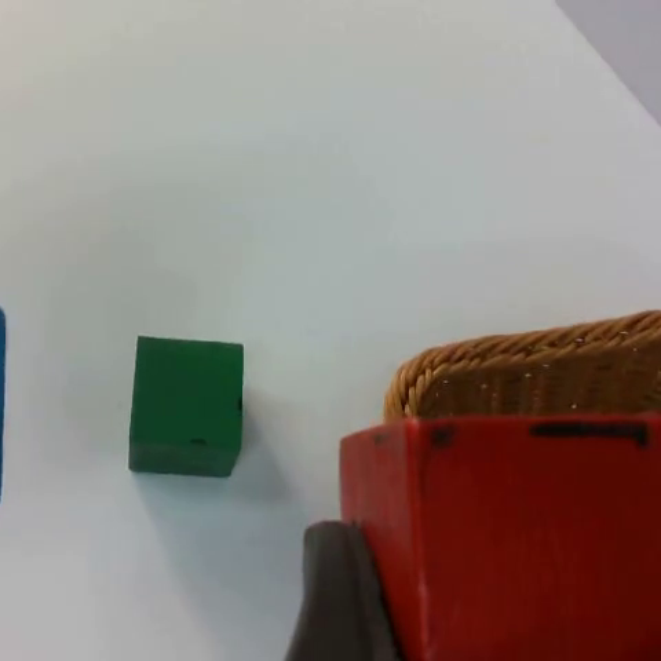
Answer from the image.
**Which is nearer the right edge of the frame, the green cube near (186, 406) or the red cube near (510, 530)?**
The red cube.

**If the camera pans right, will the green cube near (186, 406) drift toward the middle of the frame?**
No.

